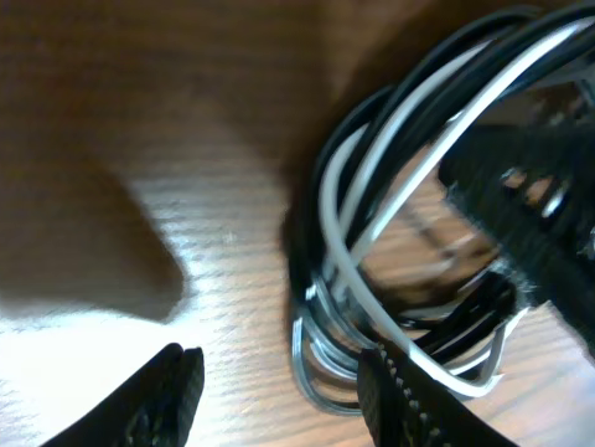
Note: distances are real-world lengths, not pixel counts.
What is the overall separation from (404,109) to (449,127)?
1.1 centimetres

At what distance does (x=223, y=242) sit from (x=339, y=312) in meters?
0.038

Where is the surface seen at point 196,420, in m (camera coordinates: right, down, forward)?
(-0.032, 0.062, 0.125)

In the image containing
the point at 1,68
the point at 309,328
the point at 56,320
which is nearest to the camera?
the point at 1,68

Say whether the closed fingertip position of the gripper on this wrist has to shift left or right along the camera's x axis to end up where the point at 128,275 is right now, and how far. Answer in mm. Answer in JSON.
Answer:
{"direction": "left", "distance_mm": 35}

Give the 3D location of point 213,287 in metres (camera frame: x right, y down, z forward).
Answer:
(-0.022, 0.017, 0.104)

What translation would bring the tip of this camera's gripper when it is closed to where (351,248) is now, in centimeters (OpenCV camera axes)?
(1.8, -2.8, 0.5)

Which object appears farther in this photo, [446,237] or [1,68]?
[446,237]

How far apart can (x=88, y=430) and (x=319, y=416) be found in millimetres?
113

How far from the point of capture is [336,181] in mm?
95

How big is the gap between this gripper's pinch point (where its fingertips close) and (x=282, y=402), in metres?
0.053

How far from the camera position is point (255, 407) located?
0.441ft

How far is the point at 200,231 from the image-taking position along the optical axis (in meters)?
0.095

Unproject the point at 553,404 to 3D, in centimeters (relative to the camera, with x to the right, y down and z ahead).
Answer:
(16.1, 11.4, 25.7)

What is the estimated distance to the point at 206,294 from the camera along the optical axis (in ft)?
0.341

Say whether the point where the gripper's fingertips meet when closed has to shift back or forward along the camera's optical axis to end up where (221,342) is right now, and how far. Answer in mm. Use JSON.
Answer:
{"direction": "forward", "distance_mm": 19}

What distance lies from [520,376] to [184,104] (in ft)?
0.720

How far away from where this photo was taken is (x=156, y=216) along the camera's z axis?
8.8 cm

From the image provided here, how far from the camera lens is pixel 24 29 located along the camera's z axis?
6.3 cm

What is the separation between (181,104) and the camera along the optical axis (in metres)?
0.080

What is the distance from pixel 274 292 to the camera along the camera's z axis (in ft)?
0.373

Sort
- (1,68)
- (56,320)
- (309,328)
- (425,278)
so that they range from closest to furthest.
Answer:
(1,68) → (56,320) → (309,328) → (425,278)

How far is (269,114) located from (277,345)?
2.81 inches

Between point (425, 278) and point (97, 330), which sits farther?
point (425, 278)

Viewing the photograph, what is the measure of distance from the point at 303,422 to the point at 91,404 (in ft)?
0.255

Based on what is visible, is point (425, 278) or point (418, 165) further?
point (425, 278)

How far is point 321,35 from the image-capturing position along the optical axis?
0.279 ft
